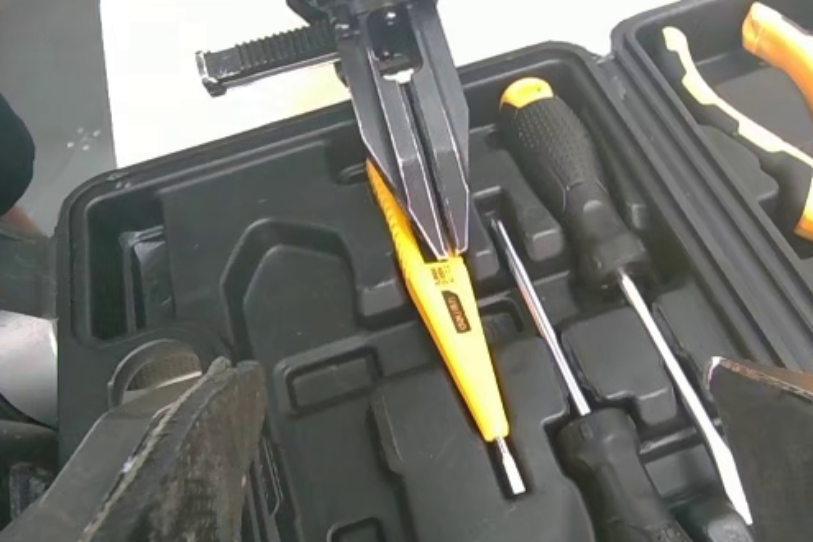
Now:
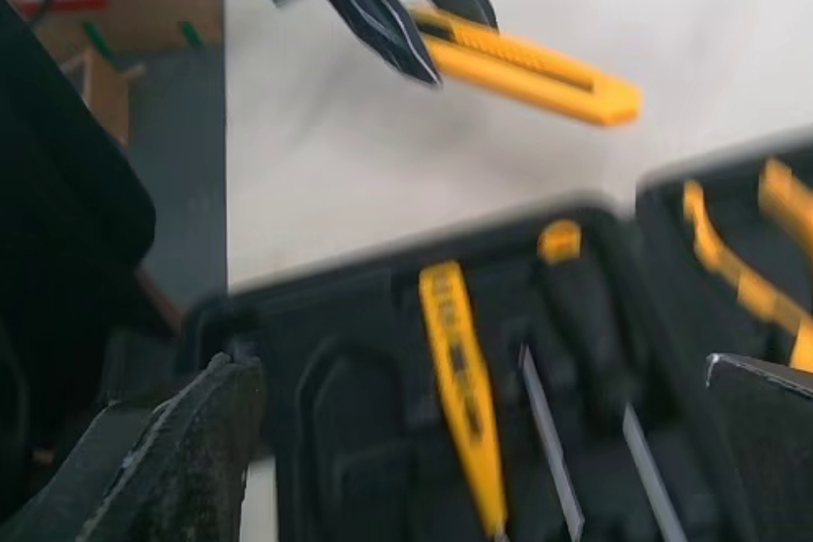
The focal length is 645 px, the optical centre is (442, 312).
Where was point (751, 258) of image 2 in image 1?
[747, 105]
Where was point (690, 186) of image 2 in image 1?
[672, 27]
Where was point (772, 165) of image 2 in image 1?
[756, 4]
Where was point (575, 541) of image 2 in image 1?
[582, 422]
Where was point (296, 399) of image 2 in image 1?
[221, 293]
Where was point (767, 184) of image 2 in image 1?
[754, 23]
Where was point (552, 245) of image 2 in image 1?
[519, 103]
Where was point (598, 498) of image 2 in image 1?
[605, 376]
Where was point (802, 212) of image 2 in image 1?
[795, 52]
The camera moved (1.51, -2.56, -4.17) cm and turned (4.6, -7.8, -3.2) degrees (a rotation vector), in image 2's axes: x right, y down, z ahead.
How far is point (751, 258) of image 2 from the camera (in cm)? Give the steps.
Match in image 1: (747, 105)
Lens distortion: small
With the camera's turn undone = (747, 105) rotated by (-4.6, 7.8, 3.2) degrees = (865, 168)
Disparity in x = 865 - 751 = 114 px
Pixels from centre = 865 - 442 = 423 px
Depth = (focal length * move right - pixels from centre * move ahead) / disparity = (645 * 1.51 - 423 * (-4.17)) / 114 = (973.95 - (-1763.91)) / 114 = 2737.86 / 114 = 24.0 cm
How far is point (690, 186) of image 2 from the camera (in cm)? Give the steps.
Match in image 1: (672, 27)
Lens distortion: small
With the camera's turn undone = (672, 27) rotated by (-4.6, 7.8, 3.2) degrees = (782, 88)
Disparity in y = 88 - 186 = -98 px
Pixels from centre = 88 - 312 = -224 px
Depth = (focal length * move down - pixels from centre * move ahead) / disparity = (645 * (-2.56) - (-224) * (-4.17)) / (-98) = (-1651.2 - 934.08) / (-98) = -2585.28 / (-98) = 26.4 cm
